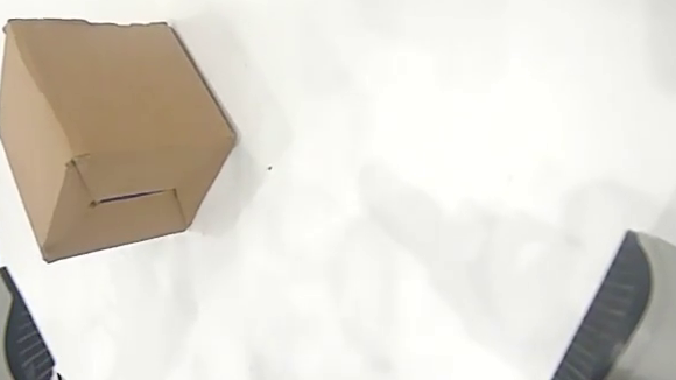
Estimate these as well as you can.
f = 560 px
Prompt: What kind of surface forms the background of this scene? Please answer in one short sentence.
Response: The background is a plain white surface with faint grey shadows.

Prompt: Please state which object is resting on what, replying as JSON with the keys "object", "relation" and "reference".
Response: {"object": "brown cardboard box", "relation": "on", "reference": "white surface"}

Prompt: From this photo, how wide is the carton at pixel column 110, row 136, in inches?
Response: 4.2 inches.

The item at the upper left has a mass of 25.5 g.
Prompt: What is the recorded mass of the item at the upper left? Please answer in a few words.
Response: 25.5 g

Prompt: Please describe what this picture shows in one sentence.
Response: The picture shows a plain brown cardboard box on a white surface, with the dark tips of two gripper fingers visible at the lower corners.

